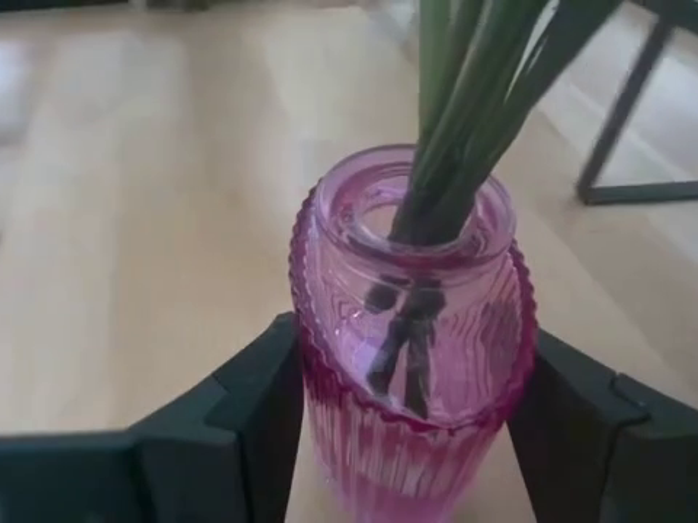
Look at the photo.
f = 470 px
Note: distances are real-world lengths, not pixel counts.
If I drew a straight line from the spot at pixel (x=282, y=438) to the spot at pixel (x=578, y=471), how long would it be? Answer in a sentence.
The real-world distance between the spot at pixel (x=282, y=438) and the spot at pixel (x=578, y=471) is approximately 4.5 cm.
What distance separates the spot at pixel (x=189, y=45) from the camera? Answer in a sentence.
The spot at pixel (x=189, y=45) appears at a camera distance of 33.4 cm.
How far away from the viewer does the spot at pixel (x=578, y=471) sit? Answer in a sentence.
The distance from the camera to the spot at pixel (x=578, y=471) is 6.9 cm.
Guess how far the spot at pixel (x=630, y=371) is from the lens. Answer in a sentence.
The distance from the camera to the spot at pixel (x=630, y=371) comes out to 16.4 cm.
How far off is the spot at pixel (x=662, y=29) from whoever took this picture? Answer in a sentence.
The distance from the camera to the spot at pixel (x=662, y=29) comes out to 16.8 cm.
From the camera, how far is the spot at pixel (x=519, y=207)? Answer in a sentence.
From the viewpoint of this photo, the spot at pixel (x=519, y=207) is 22.2 cm away.
